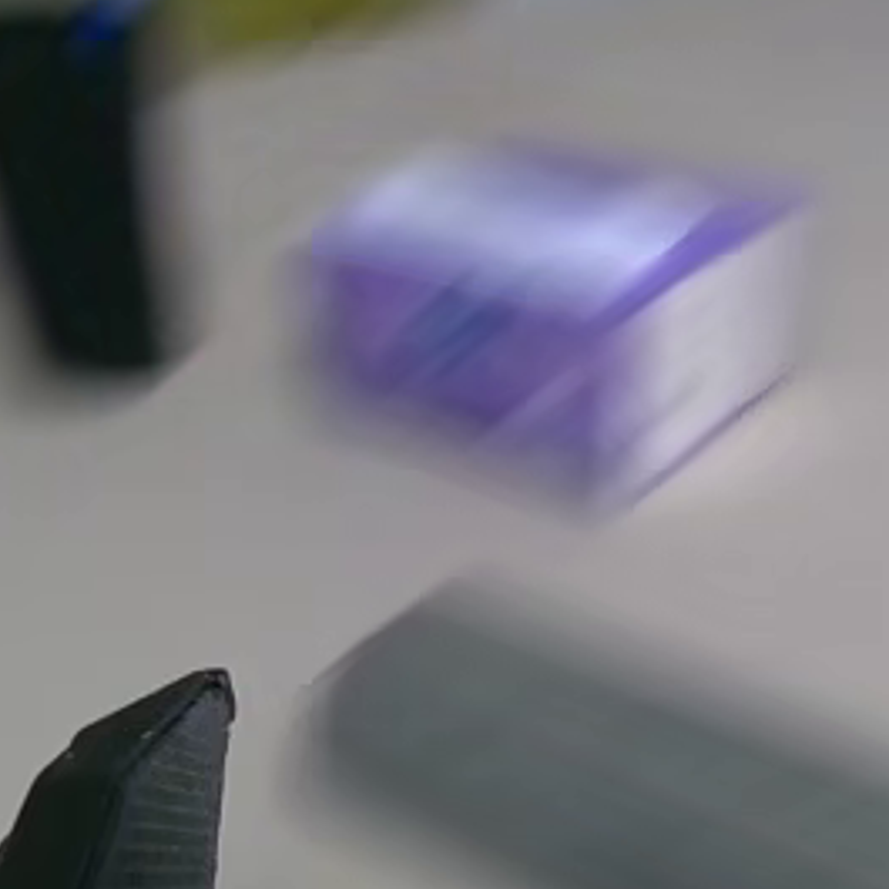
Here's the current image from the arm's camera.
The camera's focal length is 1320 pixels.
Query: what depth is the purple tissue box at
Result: 36 cm
